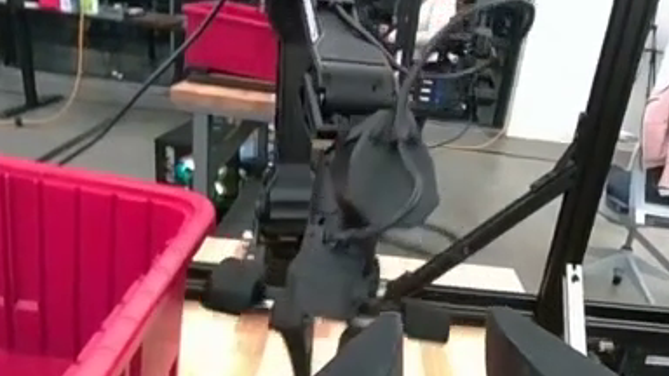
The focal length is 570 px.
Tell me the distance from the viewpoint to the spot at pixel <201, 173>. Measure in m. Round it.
2.18 metres

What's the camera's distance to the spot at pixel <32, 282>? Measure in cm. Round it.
58 centimetres

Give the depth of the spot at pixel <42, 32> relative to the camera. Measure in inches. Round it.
208 inches

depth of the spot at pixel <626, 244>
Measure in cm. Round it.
298 centimetres

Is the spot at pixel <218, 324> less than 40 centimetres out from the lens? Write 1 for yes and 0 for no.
0

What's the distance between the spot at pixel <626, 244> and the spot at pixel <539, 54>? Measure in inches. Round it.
94 inches

